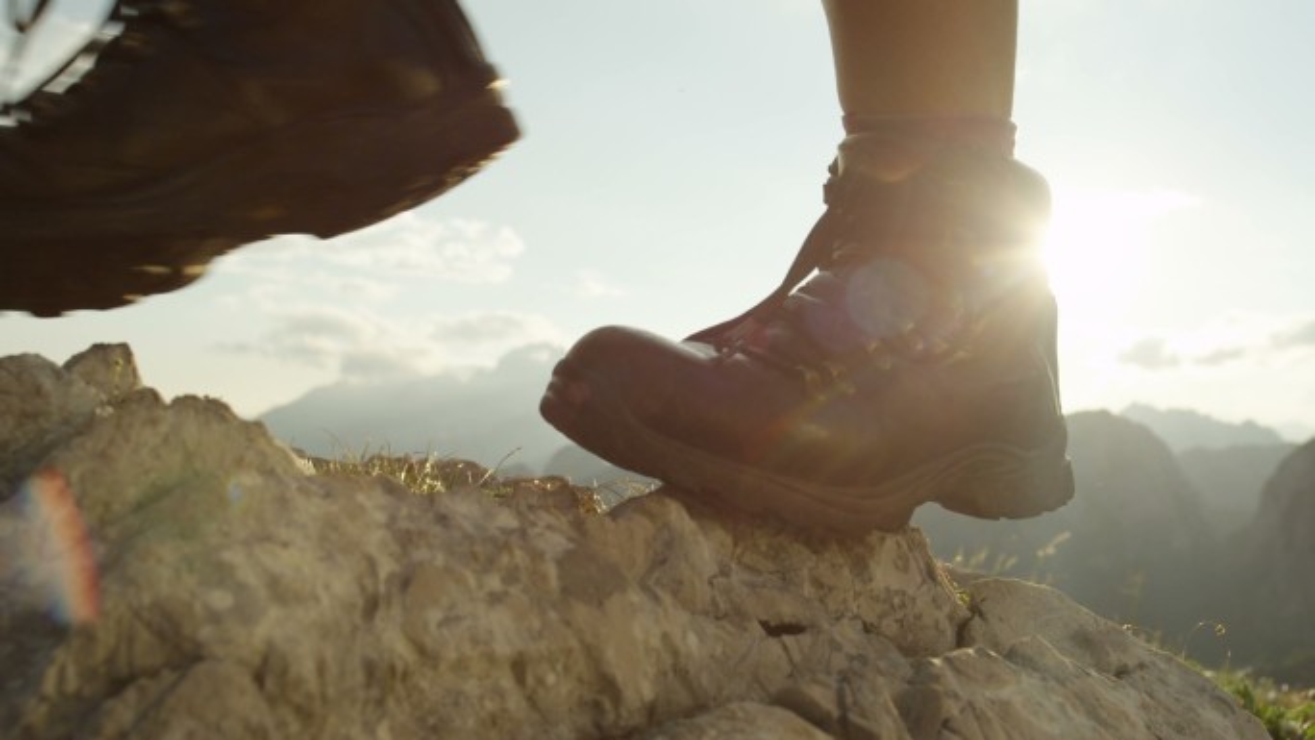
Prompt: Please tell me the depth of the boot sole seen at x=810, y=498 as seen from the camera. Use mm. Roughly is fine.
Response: 807 millimetres

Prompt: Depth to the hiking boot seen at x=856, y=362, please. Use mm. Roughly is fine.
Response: 817 millimetres

